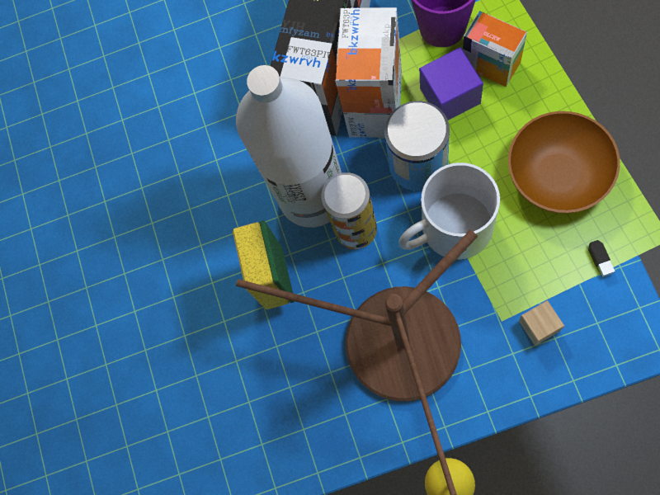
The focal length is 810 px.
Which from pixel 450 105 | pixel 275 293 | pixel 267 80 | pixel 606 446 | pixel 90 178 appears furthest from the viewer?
pixel 606 446

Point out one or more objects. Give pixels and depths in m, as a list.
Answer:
- block (541,322): 0.919 m
- mug (455,209): 0.999 m
- bowl (563,162): 0.999 m
- box (368,68): 0.896 m

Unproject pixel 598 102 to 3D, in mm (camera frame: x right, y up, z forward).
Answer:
(558, 301, 1684)

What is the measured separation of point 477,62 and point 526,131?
113 millimetres

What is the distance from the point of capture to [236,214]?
1.038m

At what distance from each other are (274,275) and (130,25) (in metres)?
0.489

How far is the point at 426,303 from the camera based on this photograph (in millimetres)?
963

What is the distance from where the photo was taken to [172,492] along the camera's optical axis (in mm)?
952

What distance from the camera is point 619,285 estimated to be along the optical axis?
3.130 feet

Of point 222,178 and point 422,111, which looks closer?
point 422,111

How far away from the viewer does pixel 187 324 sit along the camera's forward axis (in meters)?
1.006

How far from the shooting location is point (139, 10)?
114.0 centimetres

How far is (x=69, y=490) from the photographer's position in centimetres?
96.8

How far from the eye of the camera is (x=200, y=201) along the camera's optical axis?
3.442 ft

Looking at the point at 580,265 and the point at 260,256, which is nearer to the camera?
the point at 260,256

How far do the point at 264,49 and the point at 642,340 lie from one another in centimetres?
60.8

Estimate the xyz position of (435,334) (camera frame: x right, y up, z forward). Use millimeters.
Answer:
(124, -102, 951)

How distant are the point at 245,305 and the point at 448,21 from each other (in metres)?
0.428
